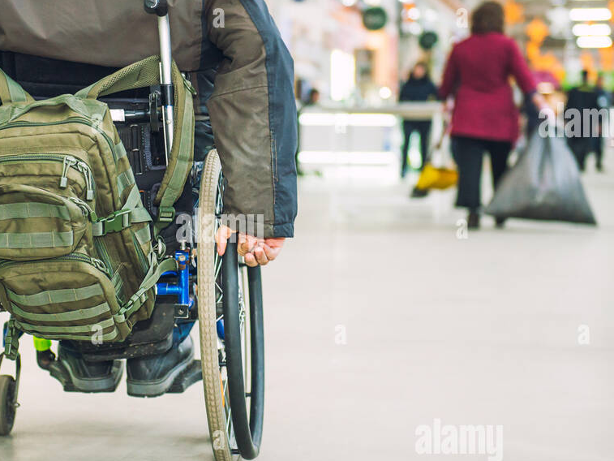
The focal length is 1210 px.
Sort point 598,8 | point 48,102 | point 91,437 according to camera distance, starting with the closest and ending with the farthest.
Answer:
point 48,102 → point 91,437 → point 598,8

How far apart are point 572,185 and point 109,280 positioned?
690 cm

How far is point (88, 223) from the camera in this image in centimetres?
226

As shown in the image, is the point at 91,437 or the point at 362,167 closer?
the point at 91,437

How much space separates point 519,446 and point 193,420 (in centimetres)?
82

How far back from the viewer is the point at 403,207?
461 inches

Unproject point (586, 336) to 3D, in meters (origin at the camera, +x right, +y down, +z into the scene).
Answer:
(1.03, 0.39, 4.53)

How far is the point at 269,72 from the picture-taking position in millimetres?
2396

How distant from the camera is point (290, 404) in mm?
3313

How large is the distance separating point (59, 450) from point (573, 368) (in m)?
1.83

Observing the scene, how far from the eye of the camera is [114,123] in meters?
2.47

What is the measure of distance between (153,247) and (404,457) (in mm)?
793

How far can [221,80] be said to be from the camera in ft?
7.97

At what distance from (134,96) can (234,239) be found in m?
0.40

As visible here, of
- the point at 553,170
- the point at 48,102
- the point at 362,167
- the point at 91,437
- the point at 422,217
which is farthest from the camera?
the point at 362,167

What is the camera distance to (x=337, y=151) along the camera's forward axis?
20.3m

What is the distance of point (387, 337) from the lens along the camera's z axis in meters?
4.41

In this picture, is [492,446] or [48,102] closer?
[48,102]

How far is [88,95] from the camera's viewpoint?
93.0 inches

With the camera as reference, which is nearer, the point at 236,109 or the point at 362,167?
the point at 236,109

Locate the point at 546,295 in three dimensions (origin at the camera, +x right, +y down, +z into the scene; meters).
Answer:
(1.08, 0.30, 5.58)

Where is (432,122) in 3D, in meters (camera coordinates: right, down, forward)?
(1.56, -1.35, 15.31)

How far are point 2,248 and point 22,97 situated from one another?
36 centimetres
